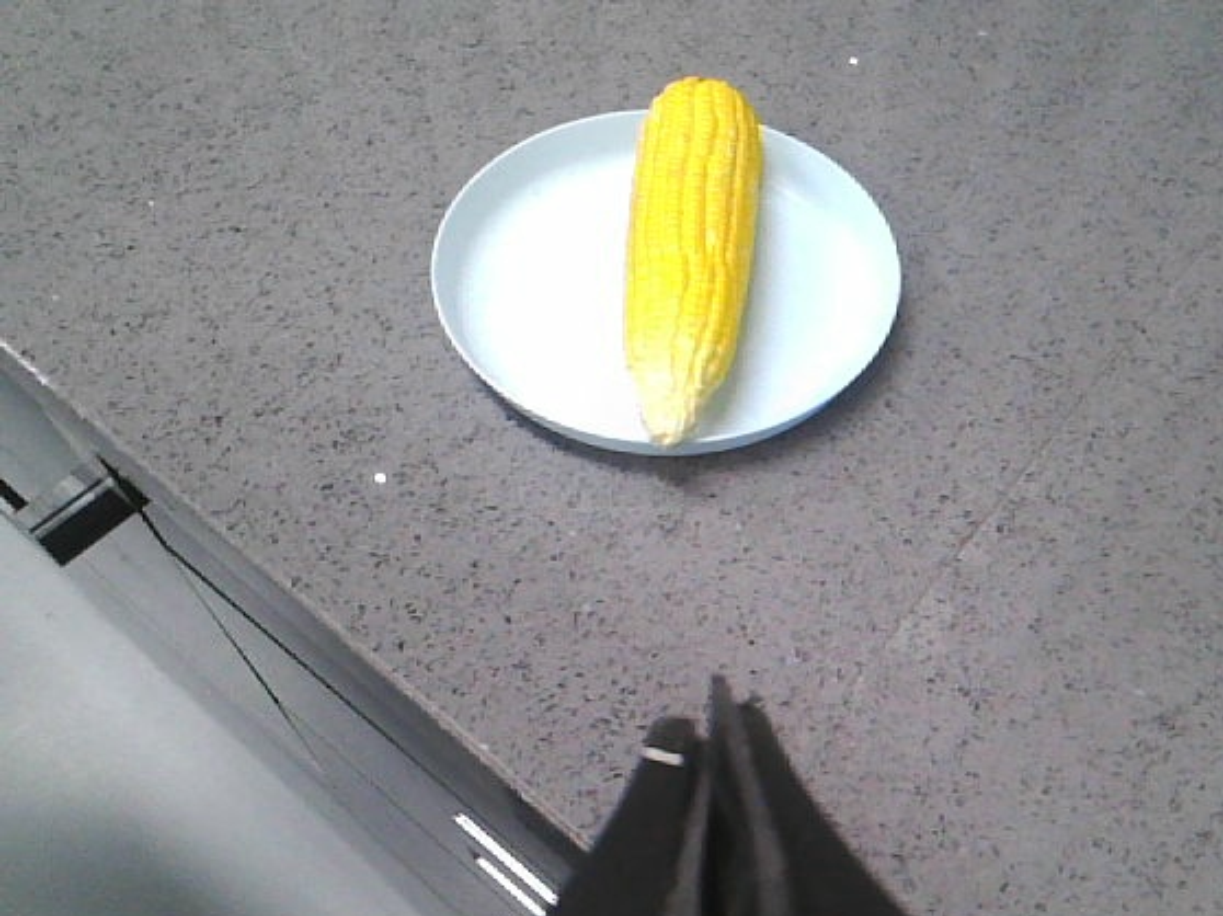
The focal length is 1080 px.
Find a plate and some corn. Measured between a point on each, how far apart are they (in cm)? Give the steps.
Plate: pixel (529, 246), depth ≈ 45.0 cm
Corn: pixel (693, 209), depth ≈ 39.8 cm
Gap in the image plane ≈ 6.8 cm
Depth gap = 45.0 - 39.8 = 5.2 cm
Total distance = √(gap in the image plane² + depth gap²) = √(6.8² + 5.2²) = 8.6 cm
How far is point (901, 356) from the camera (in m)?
0.428
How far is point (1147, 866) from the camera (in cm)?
31.9
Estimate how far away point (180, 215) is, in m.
0.454
